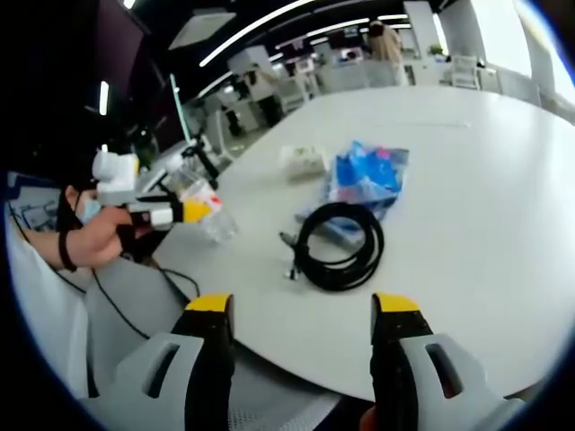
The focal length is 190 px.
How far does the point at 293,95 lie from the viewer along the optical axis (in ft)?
8.755

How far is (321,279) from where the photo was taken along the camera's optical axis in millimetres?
197

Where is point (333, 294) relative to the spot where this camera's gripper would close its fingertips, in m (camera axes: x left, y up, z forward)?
(-0.029, -0.037, 0.064)

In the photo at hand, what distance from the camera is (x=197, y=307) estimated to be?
8.3cm

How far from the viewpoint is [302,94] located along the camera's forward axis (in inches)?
102.17

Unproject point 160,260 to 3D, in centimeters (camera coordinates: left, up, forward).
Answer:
(33.4, -12.3, 36.6)

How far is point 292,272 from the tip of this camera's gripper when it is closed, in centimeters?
7.8

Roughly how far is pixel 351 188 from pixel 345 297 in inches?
5.46

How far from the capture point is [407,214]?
230mm

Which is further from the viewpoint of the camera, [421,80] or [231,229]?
[421,80]

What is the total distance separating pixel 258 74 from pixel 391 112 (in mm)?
3242

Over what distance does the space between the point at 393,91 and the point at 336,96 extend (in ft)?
1.036

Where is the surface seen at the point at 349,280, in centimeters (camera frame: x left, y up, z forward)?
(-5.7, -7.5, 18.9)

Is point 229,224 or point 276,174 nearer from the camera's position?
point 229,224

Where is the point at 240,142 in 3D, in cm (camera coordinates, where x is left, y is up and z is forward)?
(118.9, 144.2, 370.8)

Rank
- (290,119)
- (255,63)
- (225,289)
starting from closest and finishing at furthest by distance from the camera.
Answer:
(225,289)
(290,119)
(255,63)

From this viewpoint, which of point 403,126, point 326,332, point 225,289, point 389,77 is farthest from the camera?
point 389,77

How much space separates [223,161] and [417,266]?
5.483 ft

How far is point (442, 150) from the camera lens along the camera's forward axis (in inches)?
11.41

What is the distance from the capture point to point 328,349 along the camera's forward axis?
0.486 ft

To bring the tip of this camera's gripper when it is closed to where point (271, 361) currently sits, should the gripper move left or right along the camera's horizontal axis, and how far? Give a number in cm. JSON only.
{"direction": "left", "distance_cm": 3.8}

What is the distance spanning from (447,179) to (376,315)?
0.922 ft

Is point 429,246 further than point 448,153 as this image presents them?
No

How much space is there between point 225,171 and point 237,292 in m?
0.459

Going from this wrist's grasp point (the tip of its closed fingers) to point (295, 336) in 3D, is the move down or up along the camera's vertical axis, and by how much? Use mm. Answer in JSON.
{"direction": "down", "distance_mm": 78}

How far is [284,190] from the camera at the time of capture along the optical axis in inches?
14.84

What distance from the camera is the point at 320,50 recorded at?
8.417 ft
